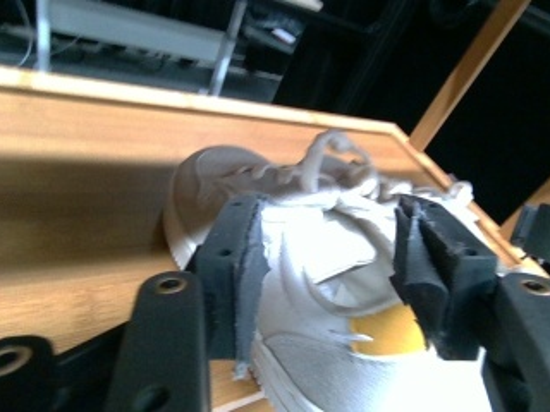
Q1. Does the camera see pixel 66,335 at a greater distance than pixel 415,36?
A1. nope

Q2. Does the camera see pixel 303,313 at a greater distance than pixel 114,90?
A2. nope

Q3. Does the camera see pixel 404,174 at a greater distance than pixel 162,150?
A3. yep

Q4. is the camera less than 66 mm away from pixel 81,323
A4. nope

Q5. What is the true 3D distance from pixel 303,313 to pixel 81,323 (mm)? Roughly is fine. Use a full sentence.
A5. The distance of pixel 303,313 from pixel 81,323 is about 89 mm.

Q6. Please determine how far apart pixel 66,335 and pixel 415,36 are. Answer in mm. Roughly is fine. Use a full sentence.
A6. The distance separating pixel 66,335 and pixel 415,36 is roughly 1443 mm.

Q7. Give me the direct distance from pixel 114,90 to pixel 404,174. Answer in mm. Roughly is fine. Use a full sentence.
A7. The distance of pixel 114,90 from pixel 404,174 is about 254 mm.

